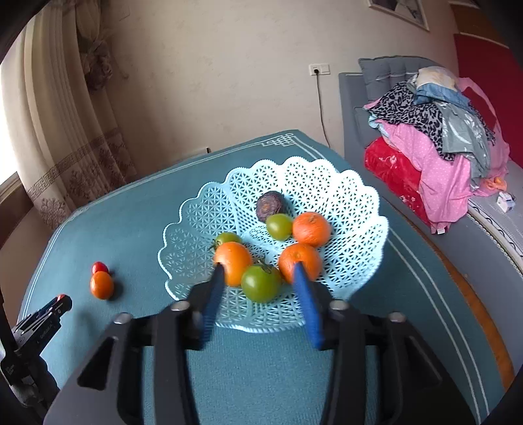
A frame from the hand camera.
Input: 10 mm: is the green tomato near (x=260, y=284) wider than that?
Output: Yes.
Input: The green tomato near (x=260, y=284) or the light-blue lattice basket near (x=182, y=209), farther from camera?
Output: The light-blue lattice basket.
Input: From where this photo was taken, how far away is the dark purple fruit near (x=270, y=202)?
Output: About 236 mm.
